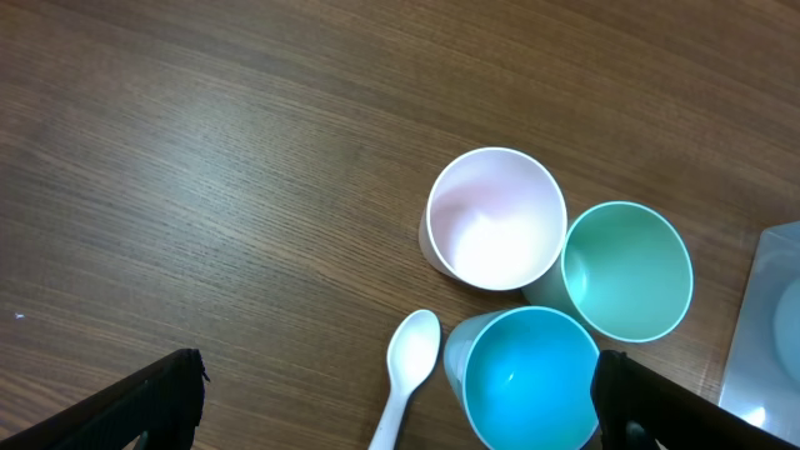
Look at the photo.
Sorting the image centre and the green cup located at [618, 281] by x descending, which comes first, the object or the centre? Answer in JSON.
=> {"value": "the object"}
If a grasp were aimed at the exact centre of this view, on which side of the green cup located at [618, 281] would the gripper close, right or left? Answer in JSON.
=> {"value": "left"}
